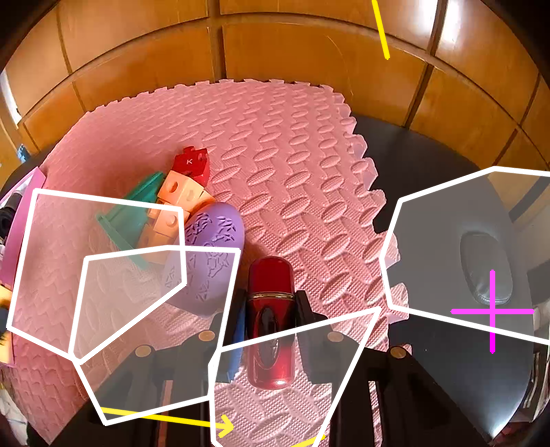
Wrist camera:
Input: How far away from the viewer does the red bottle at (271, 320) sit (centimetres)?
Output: Its depth is about 10.0 centimetres.
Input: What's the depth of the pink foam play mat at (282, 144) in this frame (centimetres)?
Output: Depth: 20.0 centimetres.
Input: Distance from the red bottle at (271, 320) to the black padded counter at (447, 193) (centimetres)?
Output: That's roughly 29.5 centimetres.
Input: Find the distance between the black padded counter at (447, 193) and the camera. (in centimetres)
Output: 21.7 centimetres or so.
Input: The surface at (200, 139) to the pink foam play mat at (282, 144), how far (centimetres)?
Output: roughly 8.9 centimetres
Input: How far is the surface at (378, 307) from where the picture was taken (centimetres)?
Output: Looks like 12.6 centimetres.
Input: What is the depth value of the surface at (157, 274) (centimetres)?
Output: The camera is 13.2 centimetres from the surface at (157, 274).
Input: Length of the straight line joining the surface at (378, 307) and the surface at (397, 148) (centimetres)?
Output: About 23.6 centimetres, straight-line.
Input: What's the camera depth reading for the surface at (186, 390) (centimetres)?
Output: It's 5.0 centimetres away.
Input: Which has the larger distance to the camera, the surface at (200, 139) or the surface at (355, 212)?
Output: The surface at (200, 139), by depth.
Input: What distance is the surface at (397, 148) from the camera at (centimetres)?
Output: The camera is 24.1 centimetres from the surface at (397, 148).
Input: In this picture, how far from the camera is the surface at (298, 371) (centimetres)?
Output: It's about 10.7 centimetres away.
